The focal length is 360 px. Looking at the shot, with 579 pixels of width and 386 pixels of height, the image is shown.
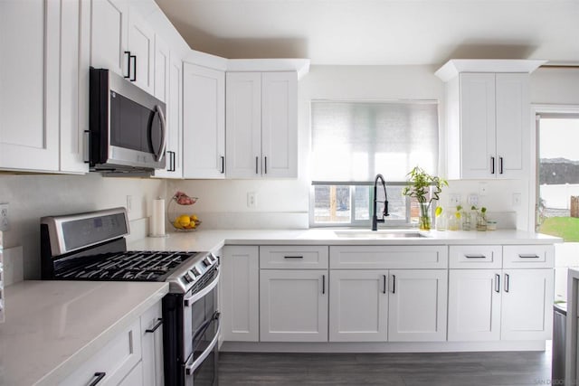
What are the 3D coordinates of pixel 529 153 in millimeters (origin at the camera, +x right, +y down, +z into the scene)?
(1987, -329, 2969)

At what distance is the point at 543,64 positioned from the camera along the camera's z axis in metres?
3.20

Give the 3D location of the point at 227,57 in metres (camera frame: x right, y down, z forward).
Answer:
(-0.54, -1.18, 3.11)

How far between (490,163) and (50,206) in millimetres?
3071

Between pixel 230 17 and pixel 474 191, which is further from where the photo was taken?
pixel 474 191

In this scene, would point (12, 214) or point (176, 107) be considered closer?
point (12, 214)

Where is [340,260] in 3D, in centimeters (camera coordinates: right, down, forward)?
(37, 50, 263)

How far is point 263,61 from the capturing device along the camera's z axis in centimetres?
284

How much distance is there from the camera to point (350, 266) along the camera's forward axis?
263 centimetres

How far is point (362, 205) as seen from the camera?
10.9ft

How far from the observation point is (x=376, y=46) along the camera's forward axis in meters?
2.93

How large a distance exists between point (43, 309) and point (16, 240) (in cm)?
48

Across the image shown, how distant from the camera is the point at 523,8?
245 centimetres

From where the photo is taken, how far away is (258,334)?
8.68ft

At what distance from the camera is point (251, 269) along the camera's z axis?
104 inches

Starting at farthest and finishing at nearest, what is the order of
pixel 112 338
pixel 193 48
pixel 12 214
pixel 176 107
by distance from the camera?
pixel 193 48
pixel 176 107
pixel 12 214
pixel 112 338

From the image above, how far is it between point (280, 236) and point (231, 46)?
1.62m

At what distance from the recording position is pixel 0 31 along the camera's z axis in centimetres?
96

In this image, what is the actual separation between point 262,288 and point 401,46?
2223 mm

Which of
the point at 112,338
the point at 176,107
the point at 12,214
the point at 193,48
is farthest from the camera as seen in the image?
the point at 193,48

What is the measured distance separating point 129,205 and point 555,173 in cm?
371

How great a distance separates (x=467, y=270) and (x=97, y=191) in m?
2.55

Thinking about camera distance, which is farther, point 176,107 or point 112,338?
point 176,107
